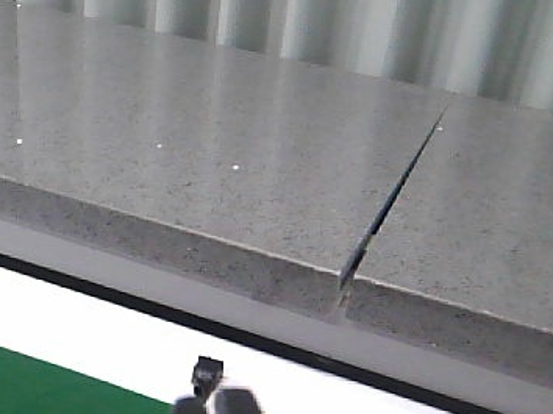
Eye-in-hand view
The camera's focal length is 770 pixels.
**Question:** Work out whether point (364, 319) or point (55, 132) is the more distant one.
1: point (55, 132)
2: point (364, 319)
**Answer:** 1

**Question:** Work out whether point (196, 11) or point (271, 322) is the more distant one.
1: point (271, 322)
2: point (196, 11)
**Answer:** 2

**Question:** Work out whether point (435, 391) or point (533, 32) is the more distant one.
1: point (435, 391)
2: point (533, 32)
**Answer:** 2

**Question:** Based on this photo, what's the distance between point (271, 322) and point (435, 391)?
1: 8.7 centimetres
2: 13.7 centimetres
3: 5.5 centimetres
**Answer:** 2

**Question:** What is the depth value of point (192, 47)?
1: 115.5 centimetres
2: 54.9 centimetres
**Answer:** 1

